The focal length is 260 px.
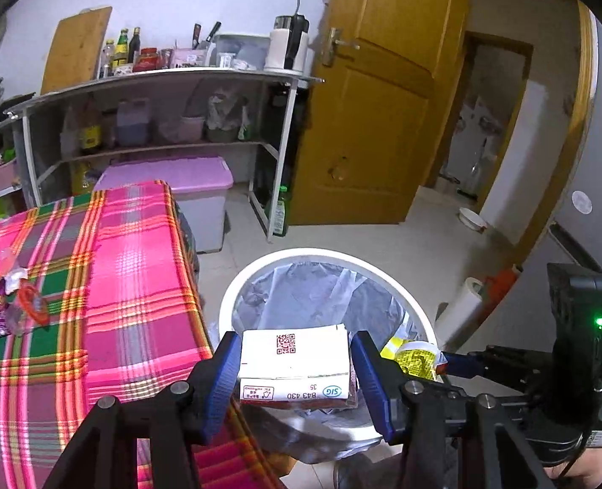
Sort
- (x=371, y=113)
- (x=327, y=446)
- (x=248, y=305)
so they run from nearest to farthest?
(x=327, y=446)
(x=248, y=305)
(x=371, y=113)

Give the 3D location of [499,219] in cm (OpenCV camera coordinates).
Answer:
(185.5, -27.9, 191.2)

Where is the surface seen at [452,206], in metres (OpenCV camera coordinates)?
(1.538, -0.414, 2.314)

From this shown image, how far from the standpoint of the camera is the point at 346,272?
354 millimetres

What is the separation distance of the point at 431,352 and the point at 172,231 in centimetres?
29.7

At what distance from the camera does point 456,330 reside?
2.655 feet

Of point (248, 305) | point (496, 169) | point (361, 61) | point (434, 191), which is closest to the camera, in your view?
point (248, 305)

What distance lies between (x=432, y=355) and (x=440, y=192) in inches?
115.33

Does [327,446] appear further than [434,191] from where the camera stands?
No

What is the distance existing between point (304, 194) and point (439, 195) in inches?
77.75

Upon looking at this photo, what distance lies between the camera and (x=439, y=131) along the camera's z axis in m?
1.282

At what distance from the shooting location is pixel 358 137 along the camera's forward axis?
1152 mm

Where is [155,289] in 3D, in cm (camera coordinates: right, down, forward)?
(-13.3, 3.9, 20.9)

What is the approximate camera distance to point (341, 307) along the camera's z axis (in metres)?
0.372

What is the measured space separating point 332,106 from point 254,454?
3.822ft

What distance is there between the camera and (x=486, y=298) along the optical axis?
735 mm

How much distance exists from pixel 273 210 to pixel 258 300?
797mm

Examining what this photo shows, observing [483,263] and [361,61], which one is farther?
[483,263]

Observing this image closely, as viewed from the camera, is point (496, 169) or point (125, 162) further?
point (496, 169)

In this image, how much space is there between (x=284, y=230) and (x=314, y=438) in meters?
1.087

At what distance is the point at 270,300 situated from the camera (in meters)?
0.331

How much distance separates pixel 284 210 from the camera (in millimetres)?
1148

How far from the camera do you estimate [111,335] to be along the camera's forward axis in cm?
15.8
